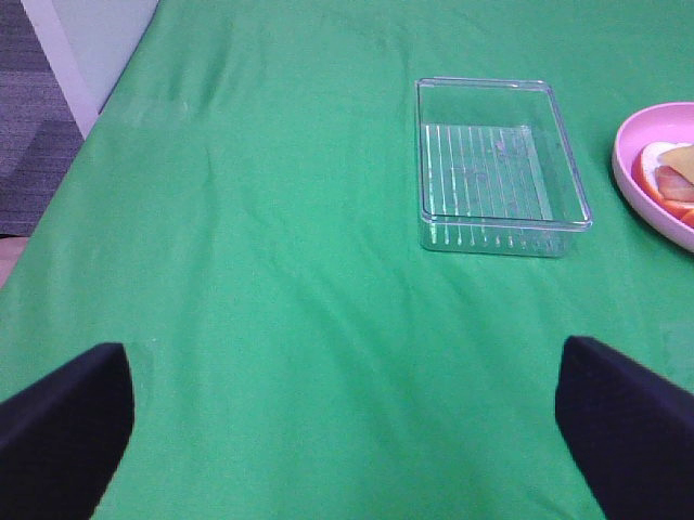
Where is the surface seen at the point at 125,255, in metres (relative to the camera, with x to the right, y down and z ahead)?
(-0.183, 0.016, 0.449)

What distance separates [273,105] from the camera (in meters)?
0.584

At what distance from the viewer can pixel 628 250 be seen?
46.3cm

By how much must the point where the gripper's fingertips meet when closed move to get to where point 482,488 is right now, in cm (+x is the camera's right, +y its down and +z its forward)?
(8.6, 12.7, 21.9)

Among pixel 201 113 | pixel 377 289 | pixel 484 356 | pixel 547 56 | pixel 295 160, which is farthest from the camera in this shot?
pixel 547 56

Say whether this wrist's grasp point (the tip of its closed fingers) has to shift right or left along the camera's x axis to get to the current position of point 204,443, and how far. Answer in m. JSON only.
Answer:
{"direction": "left", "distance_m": 0.092}

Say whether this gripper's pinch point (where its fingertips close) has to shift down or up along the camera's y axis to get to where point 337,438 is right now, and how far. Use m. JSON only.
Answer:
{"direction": "down", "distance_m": 0.102}

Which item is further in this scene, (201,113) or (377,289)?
(201,113)

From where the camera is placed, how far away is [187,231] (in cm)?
46.8

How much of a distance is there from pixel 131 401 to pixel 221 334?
0.287m

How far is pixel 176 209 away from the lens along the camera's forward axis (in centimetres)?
48.3

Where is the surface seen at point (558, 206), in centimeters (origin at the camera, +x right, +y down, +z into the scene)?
(19.6, -2.7, 49.2)

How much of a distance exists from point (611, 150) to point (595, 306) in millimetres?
199

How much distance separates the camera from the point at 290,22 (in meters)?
0.696

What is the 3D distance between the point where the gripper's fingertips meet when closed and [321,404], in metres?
0.264

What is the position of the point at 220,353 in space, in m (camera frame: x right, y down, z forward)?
(-0.091, 0.086, 0.393)

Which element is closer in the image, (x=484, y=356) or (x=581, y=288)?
(x=484, y=356)

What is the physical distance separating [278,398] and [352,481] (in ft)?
0.244

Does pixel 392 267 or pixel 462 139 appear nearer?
pixel 392 267

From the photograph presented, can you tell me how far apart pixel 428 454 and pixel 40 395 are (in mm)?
304

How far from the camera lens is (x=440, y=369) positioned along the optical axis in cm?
38.9

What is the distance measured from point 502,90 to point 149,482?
1.506 ft

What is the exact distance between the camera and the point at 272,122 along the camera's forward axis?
0.565 meters

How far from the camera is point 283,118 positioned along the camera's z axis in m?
0.570

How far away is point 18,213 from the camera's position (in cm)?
146.5

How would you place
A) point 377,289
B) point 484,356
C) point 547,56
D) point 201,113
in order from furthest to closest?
point 547,56 → point 201,113 → point 377,289 → point 484,356

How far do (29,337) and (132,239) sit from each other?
107mm
